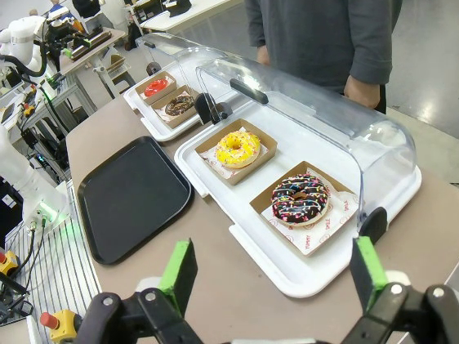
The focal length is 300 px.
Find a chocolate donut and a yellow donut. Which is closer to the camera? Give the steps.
Chocolate donut: at (300, 198), depth: about 45.6 cm
Yellow donut: at (238, 148), depth: about 60.4 cm
Depths: 45.6 < 60.4
Closer: chocolate donut
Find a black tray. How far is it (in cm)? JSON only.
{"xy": [136, 192], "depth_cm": 63.6}
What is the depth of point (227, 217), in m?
0.520
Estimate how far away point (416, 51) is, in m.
2.201
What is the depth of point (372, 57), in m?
0.536
